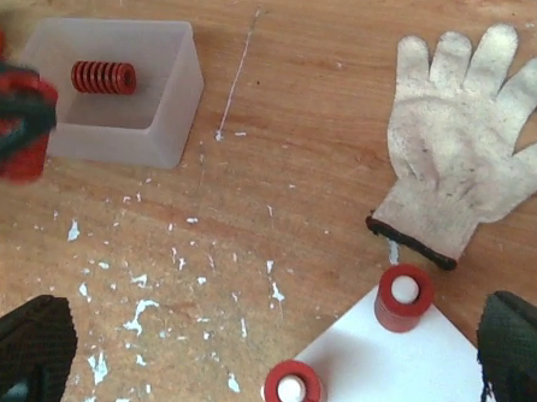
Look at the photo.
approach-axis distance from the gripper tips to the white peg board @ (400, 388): 0.117 meters
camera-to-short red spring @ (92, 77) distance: 0.423 meters
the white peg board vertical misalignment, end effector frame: 0.179 meters down
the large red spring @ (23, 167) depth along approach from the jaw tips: 0.133 meters
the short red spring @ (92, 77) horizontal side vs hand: left
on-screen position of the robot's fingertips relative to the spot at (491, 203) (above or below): below
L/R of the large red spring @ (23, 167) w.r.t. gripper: left
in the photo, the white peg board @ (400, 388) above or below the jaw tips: below
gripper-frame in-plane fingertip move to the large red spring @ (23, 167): 0.129 meters left, then 0.039 meters down
